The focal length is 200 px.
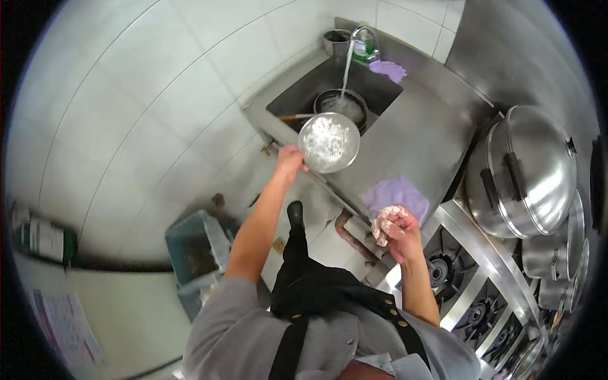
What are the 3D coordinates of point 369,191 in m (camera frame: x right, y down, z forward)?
(0.211, 0.020, 0.617)

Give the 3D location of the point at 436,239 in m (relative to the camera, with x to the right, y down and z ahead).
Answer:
(0.502, 0.210, 0.610)

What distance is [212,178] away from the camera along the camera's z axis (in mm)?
1081

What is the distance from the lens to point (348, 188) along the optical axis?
2.111ft

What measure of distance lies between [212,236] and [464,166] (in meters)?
1.20

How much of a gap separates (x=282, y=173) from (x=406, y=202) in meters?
0.41

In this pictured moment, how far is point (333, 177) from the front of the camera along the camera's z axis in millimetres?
666

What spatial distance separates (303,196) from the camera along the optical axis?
4.937 feet

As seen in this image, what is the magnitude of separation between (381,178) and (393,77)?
20.00 inches

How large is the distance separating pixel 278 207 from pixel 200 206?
827 millimetres

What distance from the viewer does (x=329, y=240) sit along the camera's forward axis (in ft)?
4.71

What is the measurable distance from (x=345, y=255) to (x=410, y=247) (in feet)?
3.74

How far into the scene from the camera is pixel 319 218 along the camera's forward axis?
146.3 centimetres

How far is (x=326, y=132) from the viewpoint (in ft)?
1.93

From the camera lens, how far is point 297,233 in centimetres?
120.4

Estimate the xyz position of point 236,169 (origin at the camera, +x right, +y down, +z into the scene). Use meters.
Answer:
(-0.436, -0.097, 1.180)

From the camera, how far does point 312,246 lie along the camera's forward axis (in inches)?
57.29
